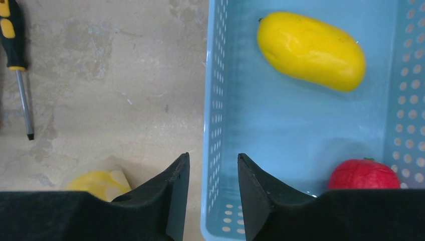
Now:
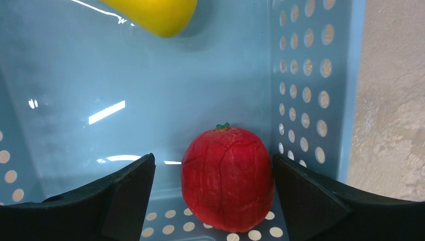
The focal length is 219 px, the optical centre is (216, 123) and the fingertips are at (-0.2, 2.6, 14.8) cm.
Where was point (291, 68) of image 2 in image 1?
[406, 142]
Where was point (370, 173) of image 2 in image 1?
out of view
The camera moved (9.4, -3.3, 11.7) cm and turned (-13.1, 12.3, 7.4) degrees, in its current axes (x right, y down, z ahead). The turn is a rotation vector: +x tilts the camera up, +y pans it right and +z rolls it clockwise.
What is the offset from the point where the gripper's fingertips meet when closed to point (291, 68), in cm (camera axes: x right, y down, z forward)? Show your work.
Same point in image 1: (406, 142)
Lens distortion: small
Corrected for the turn = (406, 142) rotated by (13.1, -12.3, -7.4) degrees = (336, 74)
Shift in x = 336 − 291 = 45 px
Pixels from centre = 336 − 216 = 120 px
Depth = (focal length × move right − pixels from centre × move ahead) / shift = (219 × 9.4 − 120 × 11.7) / 45 = (2058.6 − 1404) / 45 = 654.6 / 45 = 14.5 cm
Right of the camera = (x − centre x) × depth / focal length = (291 − 216) × 14.5 / 219 = 5.0 cm
Down from the camera = (y − centre y) × depth / focal length = (68 − 123) × 14.5 / 219 = -3.6 cm
From the fingertips = (right, down, depth) − fingertips = (5.0, -3.6, 14.5) − (-0.2, 2.6, 14.8) = (5.2, -6.2, -0.3) cm
Is that point where the fingertips would close? no
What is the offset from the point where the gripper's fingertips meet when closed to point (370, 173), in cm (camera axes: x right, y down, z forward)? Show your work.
Same point in image 1: out of view, so can't triangulate
Depth ≈ 20.5 cm
Right of the camera ≈ 14.7 cm
Down from the camera ≈ 4.8 cm
From the fingertips = (right, down, depth) − fingertips = (14.7, 4.8, 20.5) − (-0.2, 2.6, 14.8) = (14.9, 2.2, 5.7) cm
Is that point where the fingertips would close? no
